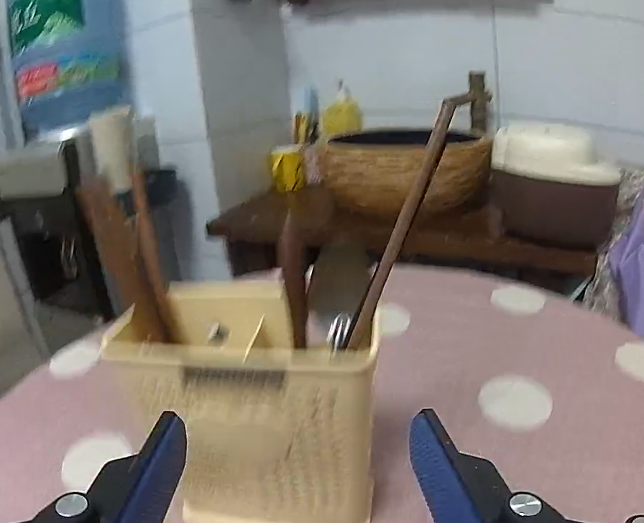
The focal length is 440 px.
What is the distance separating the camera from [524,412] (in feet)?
1.127

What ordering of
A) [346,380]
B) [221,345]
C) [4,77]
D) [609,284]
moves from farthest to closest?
[4,77] → [609,284] → [221,345] → [346,380]

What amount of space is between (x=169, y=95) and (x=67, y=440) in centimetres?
81.6

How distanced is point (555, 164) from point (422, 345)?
1.240ft

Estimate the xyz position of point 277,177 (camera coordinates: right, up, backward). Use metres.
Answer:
(-0.115, 0.225, -1.156)

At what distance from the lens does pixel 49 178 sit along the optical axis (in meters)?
0.777

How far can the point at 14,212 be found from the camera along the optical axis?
0.883 metres

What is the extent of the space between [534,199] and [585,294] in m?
0.195

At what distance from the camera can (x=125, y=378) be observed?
20.9 centimetres

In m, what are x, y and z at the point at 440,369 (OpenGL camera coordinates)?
(0.117, -0.104, -0.413)

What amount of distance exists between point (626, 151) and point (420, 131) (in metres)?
0.560

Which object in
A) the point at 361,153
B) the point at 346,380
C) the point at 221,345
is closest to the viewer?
the point at 346,380

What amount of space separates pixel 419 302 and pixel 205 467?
366mm

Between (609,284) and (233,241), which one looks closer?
(609,284)

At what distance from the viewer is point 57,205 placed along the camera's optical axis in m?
0.805

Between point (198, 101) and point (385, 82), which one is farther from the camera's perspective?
point (385, 82)

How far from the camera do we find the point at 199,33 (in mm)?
863

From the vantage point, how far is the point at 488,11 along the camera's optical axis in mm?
940

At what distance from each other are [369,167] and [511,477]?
0.612 m

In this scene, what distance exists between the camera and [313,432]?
20.4 centimetres

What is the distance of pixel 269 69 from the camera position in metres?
1.132

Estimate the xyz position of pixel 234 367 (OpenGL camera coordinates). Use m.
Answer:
(-0.039, -0.048, -0.193)

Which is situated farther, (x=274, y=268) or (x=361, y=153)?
(x=274, y=268)
